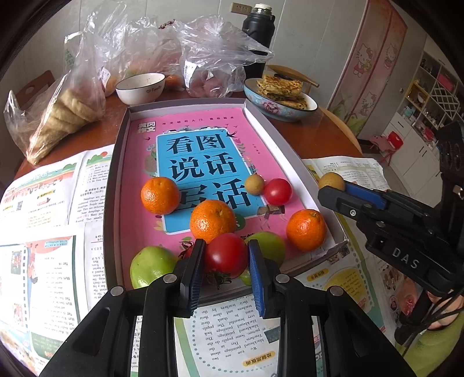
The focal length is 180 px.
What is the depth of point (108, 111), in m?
0.309
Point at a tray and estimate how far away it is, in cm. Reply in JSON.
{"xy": [116, 162], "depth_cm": 18.5}
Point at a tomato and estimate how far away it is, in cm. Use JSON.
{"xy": [226, 255], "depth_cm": 10.3}
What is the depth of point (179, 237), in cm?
16.6
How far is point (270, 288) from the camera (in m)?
0.074
